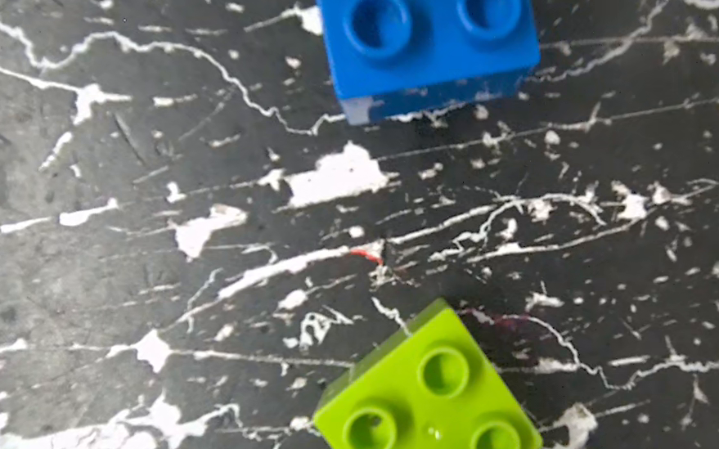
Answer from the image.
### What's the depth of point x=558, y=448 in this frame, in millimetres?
118 mm.

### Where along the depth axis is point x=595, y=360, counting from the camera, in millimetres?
118 mm.

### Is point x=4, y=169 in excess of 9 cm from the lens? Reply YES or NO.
YES.

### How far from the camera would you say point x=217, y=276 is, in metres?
0.12 m.

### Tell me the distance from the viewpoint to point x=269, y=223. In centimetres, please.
12 cm.

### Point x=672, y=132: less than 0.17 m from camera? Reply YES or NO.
YES.

